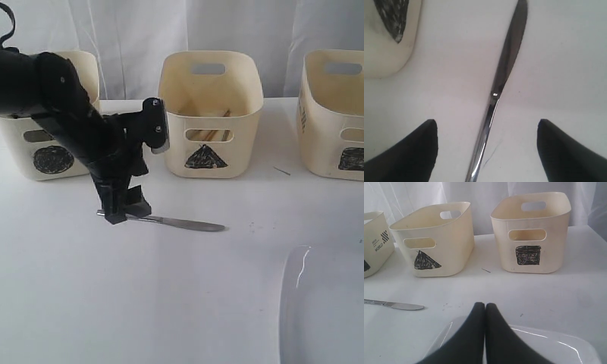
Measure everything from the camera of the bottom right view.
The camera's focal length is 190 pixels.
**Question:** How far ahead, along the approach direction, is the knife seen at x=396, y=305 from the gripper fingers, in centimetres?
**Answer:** About 32.2 cm along the axis.

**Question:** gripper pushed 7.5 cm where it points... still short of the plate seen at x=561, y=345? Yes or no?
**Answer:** Yes

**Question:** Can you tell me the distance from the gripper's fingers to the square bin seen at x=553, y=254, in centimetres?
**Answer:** I'd put it at 37.6 cm.

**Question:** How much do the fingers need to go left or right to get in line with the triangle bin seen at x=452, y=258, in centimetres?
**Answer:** Best guess: 8.7 cm left.

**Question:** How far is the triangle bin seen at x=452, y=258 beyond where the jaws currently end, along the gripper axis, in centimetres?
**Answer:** Still 39.5 cm.

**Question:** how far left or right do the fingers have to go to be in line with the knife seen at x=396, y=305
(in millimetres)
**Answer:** Looks like 225 mm left.

